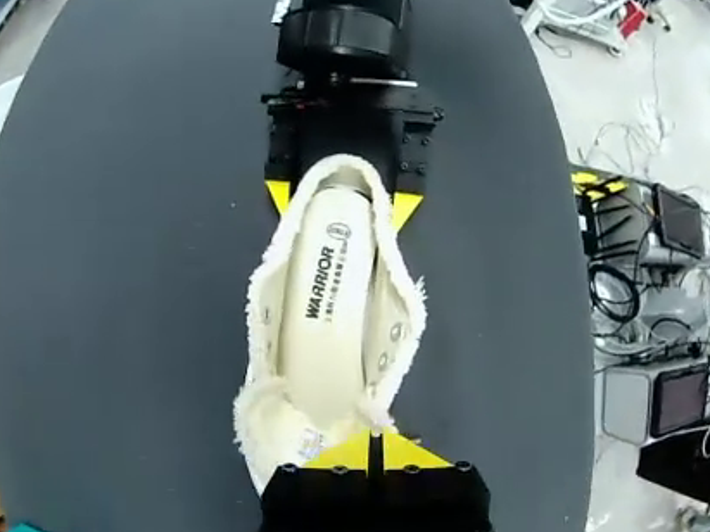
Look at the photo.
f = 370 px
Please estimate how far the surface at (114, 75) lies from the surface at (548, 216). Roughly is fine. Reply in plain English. The surface at (548, 216) lies at a distance from the surface at (114, 75) of about 48 cm.
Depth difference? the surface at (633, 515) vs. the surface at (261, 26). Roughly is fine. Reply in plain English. Along the optical axis, the surface at (633, 515) is offset behind the surface at (261, 26) by 60 cm.
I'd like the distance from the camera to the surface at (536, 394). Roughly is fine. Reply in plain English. The depth at the surface at (536, 394) is 27 cm.
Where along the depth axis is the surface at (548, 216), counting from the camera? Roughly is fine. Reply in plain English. The surface at (548, 216) lies at roughly 29 cm from the camera.
